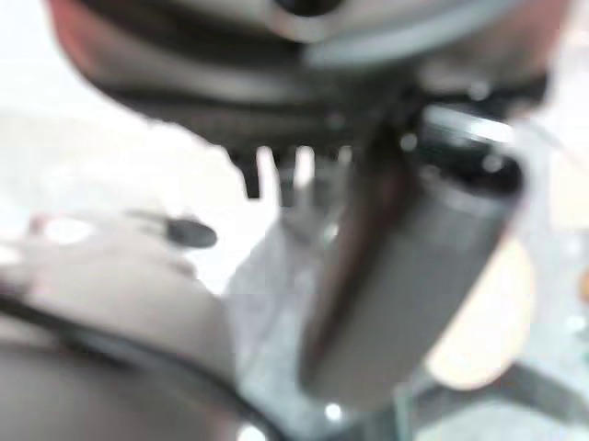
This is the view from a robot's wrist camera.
<question>Do you think the spot at pixel 340,109 or the spot at pixel 319,368 is closer to the camera?
[a] the spot at pixel 340,109
[b] the spot at pixel 319,368</question>
<answer>[a]</answer>
<question>Is the spot at pixel 344,254 farther from the camera than the spot at pixel 258,292, or is it the other way around?
[a] the spot at pixel 344,254
[b] the spot at pixel 258,292</question>
<answer>[b]</answer>
<question>Depth ordering question: the spot at pixel 73,321 in front of the spot at pixel 340,296 relative to the camera?
[a] Yes
[b] No</question>
<answer>[a]</answer>
<question>Estimate the camera's range to the spot at pixel 229,347.
[a] 6.5 centimeters
[b] 4.6 centimeters
[c] 9.2 centimeters
[d] 3.3 centimeters</question>
<answer>[a]</answer>
<question>Next, the distance between the spot at pixel 340,109 and the spot at pixel 258,292.
[a] 23.0 centimeters
[b] 13.4 centimeters</question>
<answer>[a]</answer>
<question>What distance is there between the spot at pixel 229,347 and the spot at pixel 73,321?
[a] 5.8 centimeters
[b] 3.2 centimeters</question>
<answer>[b]</answer>
